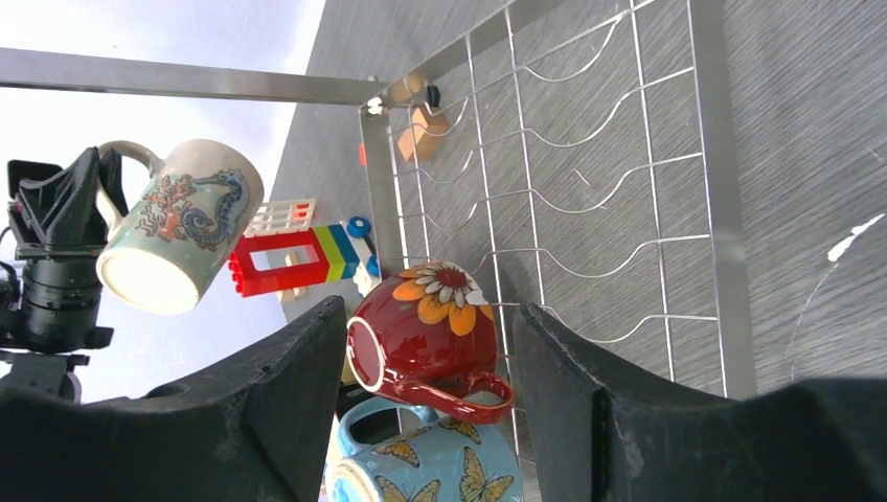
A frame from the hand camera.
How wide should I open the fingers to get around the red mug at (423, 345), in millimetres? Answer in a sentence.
The span of the red mug at (423, 345) from edge to edge is 109 mm.
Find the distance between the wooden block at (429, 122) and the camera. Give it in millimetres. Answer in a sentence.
In camera coordinates, the wooden block at (429, 122) has a depth of 408 mm.
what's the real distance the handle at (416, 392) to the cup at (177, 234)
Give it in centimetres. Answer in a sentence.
From the handle at (416, 392) to the cup at (177, 234) it is 21.4 cm.
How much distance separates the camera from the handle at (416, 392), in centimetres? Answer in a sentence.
The estimated depth of the handle at (416, 392) from the camera is 30.5 cm.
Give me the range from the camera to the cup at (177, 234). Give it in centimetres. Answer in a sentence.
From the lens, the cup at (177, 234) is about 33.8 cm away.
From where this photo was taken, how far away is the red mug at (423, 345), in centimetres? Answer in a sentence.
The distance from the camera to the red mug at (423, 345) is 30.6 cm.
